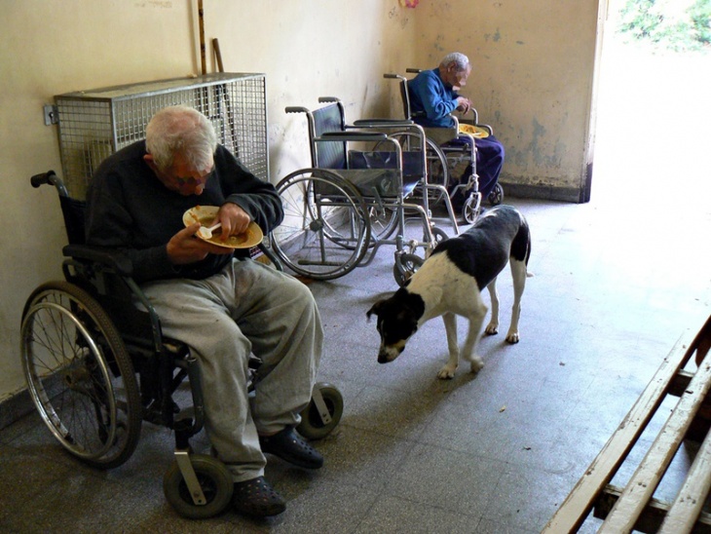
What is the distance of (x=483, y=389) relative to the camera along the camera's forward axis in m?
2.70

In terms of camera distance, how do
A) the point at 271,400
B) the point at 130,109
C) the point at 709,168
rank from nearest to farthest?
1. the point at 271,400
2. the point at 130,109
3. the point at 709,168

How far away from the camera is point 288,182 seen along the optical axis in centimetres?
372

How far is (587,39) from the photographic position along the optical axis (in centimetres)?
477

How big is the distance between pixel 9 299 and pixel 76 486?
2.17 feet

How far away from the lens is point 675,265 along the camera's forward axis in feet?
12.7

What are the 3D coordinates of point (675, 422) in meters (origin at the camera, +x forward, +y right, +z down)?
(1.76, 0.76, 0.37)

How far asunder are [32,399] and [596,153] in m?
5.09

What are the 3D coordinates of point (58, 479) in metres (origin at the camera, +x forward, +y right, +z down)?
(2.21, -0.89, 0.64)

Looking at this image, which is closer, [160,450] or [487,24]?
[160,450]

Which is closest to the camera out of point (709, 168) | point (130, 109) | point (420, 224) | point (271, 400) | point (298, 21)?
point (271, 400)

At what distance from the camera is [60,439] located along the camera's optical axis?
2254 millimetres

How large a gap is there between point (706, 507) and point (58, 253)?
215 cm

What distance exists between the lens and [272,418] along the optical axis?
2141mm

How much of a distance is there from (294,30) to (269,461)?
2398mm

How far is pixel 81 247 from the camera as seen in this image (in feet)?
6.57

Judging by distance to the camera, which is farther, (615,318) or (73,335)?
(615,318)

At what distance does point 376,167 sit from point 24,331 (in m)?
2.09

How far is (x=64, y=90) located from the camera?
247 cm

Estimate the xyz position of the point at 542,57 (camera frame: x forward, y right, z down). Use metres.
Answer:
(4.95, 1.26, -1.41)

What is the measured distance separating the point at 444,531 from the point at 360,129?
2.87 metres

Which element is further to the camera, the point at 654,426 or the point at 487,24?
the point at 487,24

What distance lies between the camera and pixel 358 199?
3400 mm
